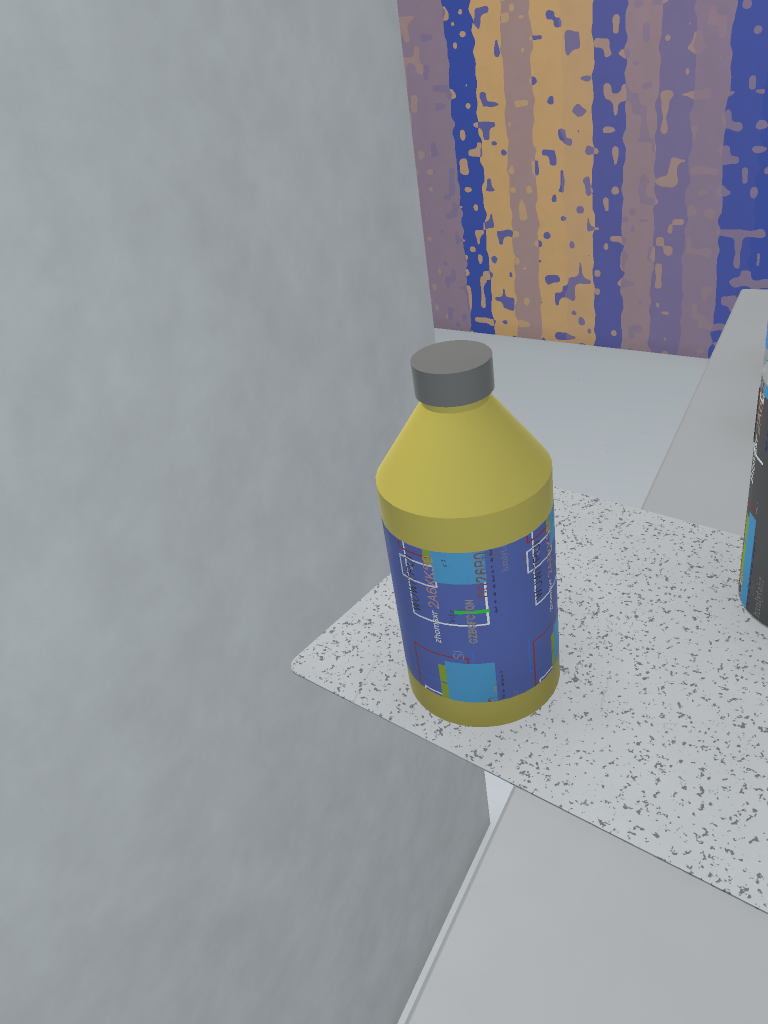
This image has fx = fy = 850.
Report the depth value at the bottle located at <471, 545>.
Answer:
Looking through the camera, the bottle located at <471, 545> is about 313 millimeters away.
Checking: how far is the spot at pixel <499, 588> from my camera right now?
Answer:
Relative to the camera, the spot at pixel <499, 588> sits at a depth of 325 millimeters.
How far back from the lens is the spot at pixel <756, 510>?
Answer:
The estimated depth of the spot at pixel <756, 510> from the camera is 368 millimeters.
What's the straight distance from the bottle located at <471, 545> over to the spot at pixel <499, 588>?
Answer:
Between the bottle located at <471, 545> and the spot at pixel <499, 588>, the distance is 24 millimeters.
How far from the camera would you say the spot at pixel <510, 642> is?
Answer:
Measured from the camera, the spot at pixel <510, 642> is 341 millimeters away.
